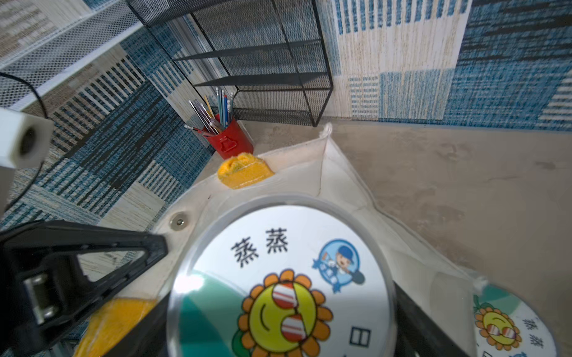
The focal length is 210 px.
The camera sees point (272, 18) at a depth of 46 cm.
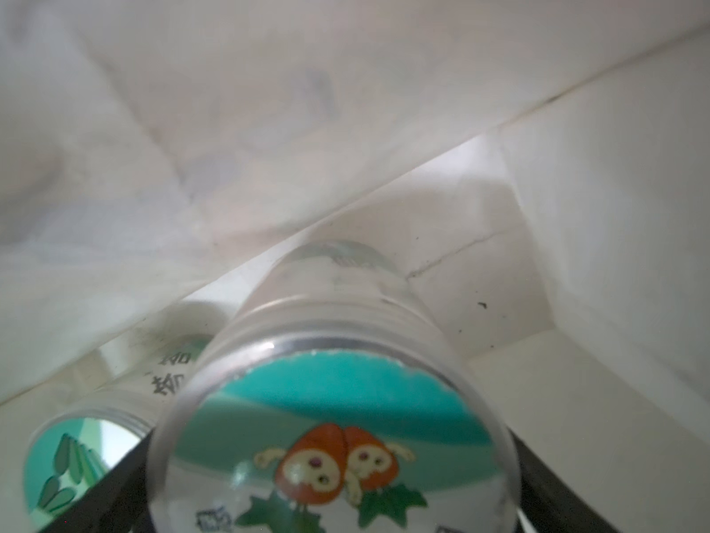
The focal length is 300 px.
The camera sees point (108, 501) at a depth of 6 cm.
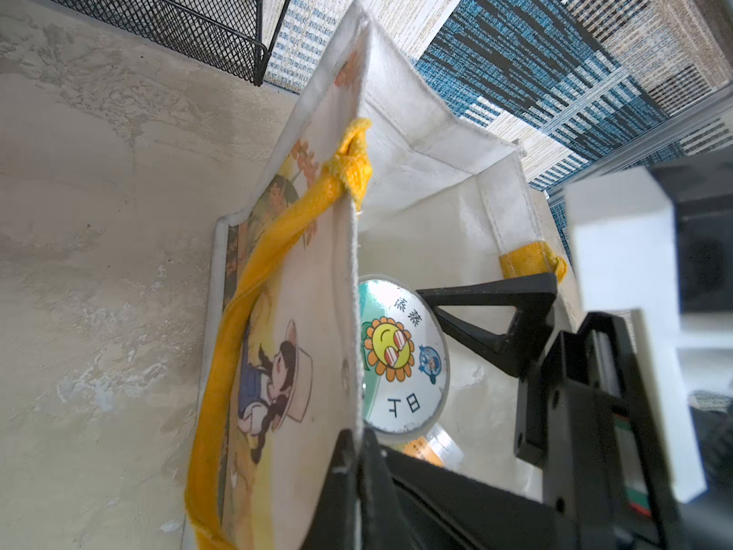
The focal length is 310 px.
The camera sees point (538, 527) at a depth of 9 cm.
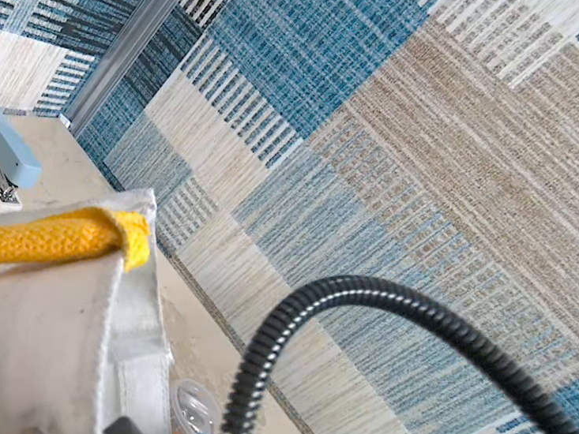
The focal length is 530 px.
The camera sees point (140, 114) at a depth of 83 cm.
